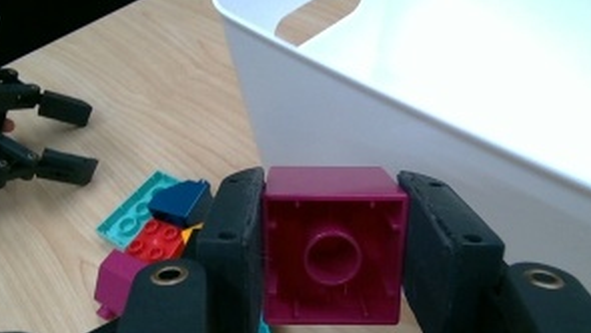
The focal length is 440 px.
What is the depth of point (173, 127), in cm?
38.3
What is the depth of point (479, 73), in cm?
31.6
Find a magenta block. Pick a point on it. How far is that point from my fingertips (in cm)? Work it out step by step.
Where the fingertips would meet: pixel (329, 217), depth ~ 11.2 cm
Magenta block: pixel (121, 267), depth ~ 25.3 cm
Ahead = object depth - fingertip depth = 25.3 - 11.2 = 14.1 cm
Right of the fingertips ~ -11.0 cm
Down from the fingertips ~ 3.7 cm
Distance = sqrt(ahead**2 + right**2 + down**2) = sqrt(14.1**2 + (-11.0)**2 + 3.7**2) = 18.3 cm
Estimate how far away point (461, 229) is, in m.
0.08
